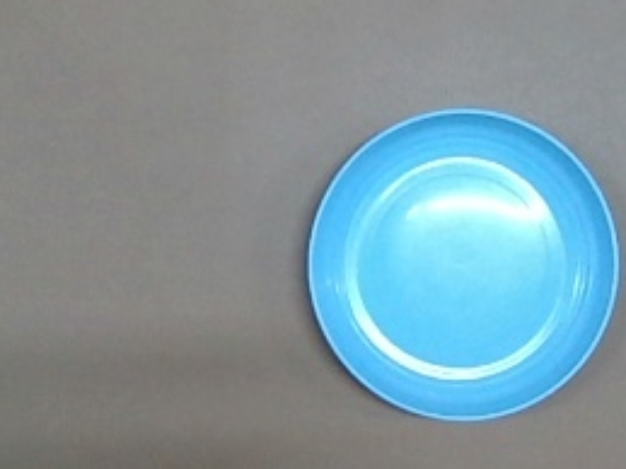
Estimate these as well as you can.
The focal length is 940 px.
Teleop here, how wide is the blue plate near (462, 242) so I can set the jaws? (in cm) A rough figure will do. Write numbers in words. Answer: Twenty centimetres
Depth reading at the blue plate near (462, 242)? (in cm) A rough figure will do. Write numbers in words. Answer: Sixty-one centimetres
